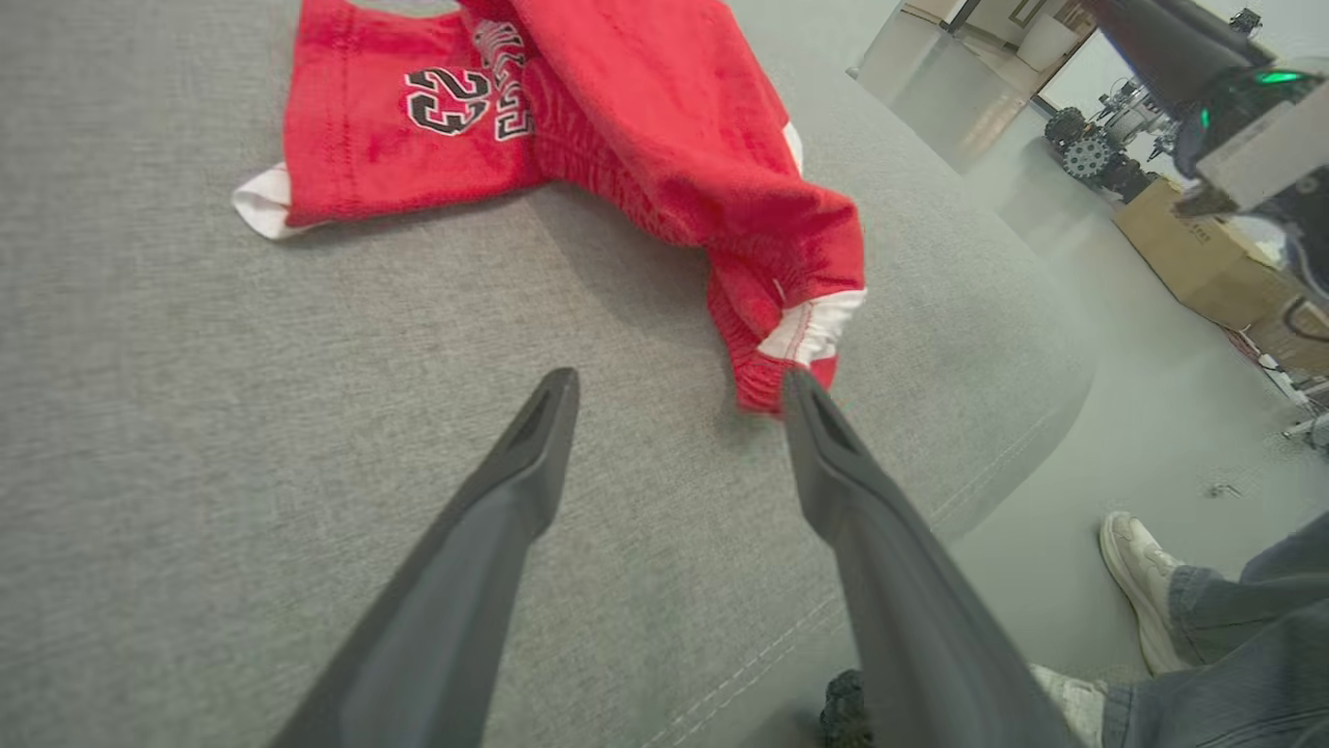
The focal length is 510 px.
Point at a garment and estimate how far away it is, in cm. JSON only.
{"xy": [606, 95], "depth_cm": 15.2}
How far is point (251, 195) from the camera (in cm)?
14.4
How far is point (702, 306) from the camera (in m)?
0.206
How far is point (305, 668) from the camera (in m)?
0.102
